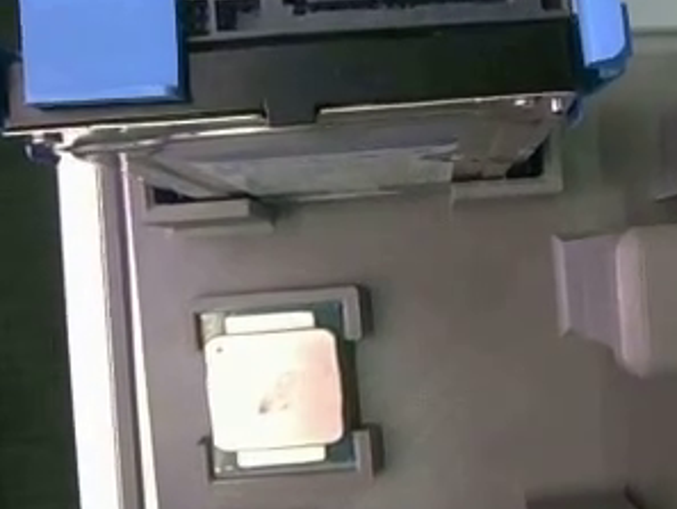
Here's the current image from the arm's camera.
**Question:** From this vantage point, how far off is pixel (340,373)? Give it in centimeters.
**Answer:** 29.1 centimetres.

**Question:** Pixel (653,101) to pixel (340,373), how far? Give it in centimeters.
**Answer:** 13.9 centimetres.

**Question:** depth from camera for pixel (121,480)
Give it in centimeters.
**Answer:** 32.2 centimetres.

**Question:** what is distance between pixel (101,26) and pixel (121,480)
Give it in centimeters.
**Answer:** 20.5 centimetres.

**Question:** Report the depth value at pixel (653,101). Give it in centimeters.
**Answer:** 29.5 centimetres.

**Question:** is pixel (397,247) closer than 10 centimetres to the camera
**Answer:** No.

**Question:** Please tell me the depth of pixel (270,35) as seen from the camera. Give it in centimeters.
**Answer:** 15.8 centimetres.

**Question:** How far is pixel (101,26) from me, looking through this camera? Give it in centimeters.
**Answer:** 15.6 centimetres.

